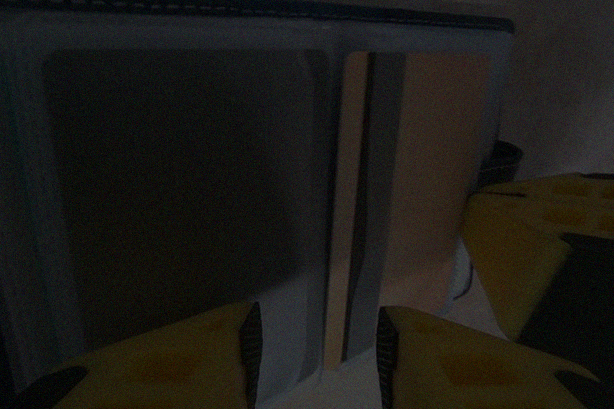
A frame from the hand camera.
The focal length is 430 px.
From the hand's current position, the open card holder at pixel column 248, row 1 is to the left.
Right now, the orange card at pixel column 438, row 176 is six centimetres from the gripper tips.
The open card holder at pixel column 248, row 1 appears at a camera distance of nine centimetres.
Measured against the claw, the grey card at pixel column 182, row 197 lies left.
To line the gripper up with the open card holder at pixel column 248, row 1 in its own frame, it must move six centimetres up.
